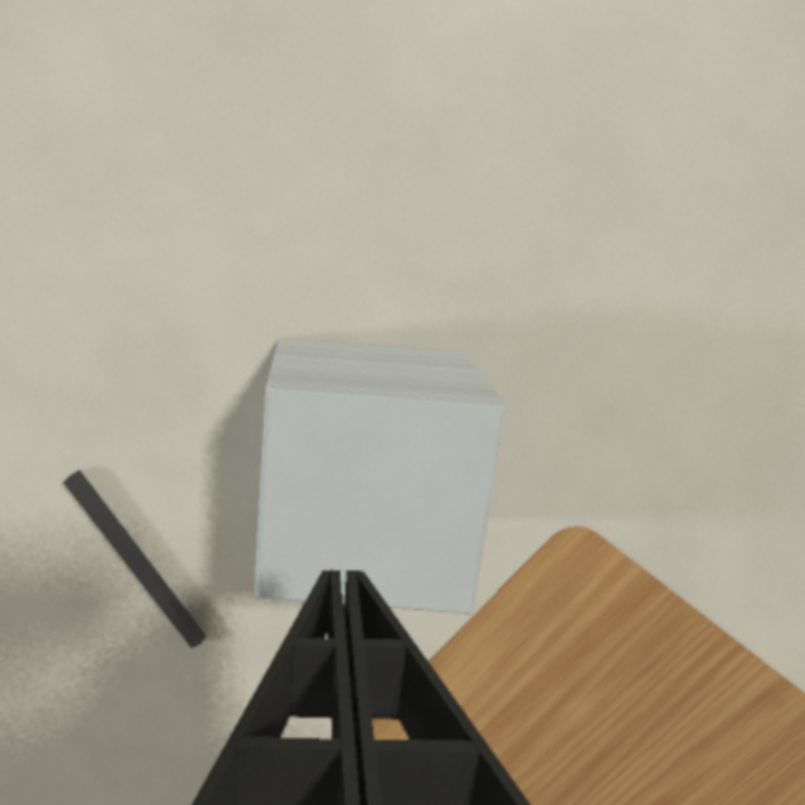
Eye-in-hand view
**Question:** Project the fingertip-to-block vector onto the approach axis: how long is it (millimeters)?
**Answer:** 44 mm

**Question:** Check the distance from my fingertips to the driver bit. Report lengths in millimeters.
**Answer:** 120 mm

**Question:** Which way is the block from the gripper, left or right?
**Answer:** right

